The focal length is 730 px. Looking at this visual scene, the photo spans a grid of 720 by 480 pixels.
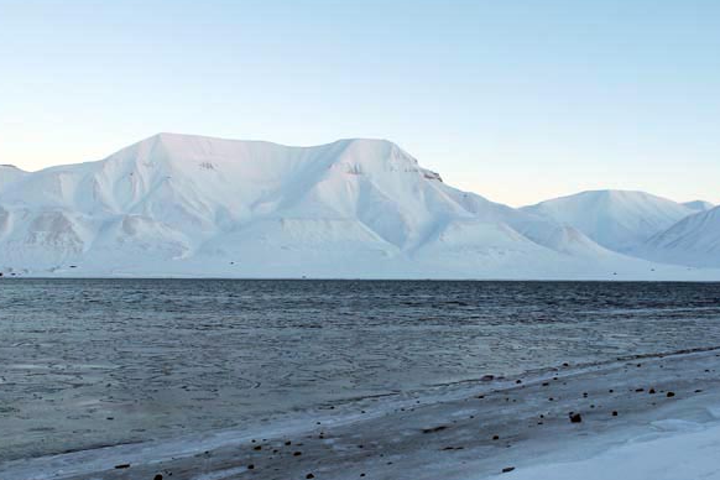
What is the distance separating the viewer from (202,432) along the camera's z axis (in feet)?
53.2

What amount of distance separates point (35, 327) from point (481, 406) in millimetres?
37953

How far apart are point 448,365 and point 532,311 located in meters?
43.0

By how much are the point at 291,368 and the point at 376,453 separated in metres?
15.0

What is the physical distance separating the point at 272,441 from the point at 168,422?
12.6ft

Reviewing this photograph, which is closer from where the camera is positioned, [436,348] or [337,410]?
[337,410]

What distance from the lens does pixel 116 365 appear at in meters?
28.2

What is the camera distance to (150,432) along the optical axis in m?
16.2

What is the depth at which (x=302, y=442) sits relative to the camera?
1438cm

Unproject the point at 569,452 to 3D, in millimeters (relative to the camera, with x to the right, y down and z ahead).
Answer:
(3188, 3231, 11209)

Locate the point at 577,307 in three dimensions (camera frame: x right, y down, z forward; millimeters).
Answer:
(22624, 7050, 77145)

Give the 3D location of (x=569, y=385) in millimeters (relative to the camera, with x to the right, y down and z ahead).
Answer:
(6078, 4222, 21407)

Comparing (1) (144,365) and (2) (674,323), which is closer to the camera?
(1) (144,365)

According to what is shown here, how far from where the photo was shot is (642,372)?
23644 mm

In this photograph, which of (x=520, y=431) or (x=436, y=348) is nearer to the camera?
(x=520, y=431)

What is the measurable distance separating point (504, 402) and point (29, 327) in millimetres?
38344

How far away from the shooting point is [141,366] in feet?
90.9

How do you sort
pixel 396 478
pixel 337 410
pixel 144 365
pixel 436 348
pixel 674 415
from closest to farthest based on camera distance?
pixel 396 478, pixel 674 415, pixel 337 410, pixel 144 365, pixel 436 348

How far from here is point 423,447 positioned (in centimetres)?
1347

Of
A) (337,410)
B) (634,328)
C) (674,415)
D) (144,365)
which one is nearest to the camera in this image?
(674,415)

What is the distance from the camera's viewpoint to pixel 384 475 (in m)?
11.3

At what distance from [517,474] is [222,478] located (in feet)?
17.6

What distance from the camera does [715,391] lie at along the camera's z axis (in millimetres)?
17590
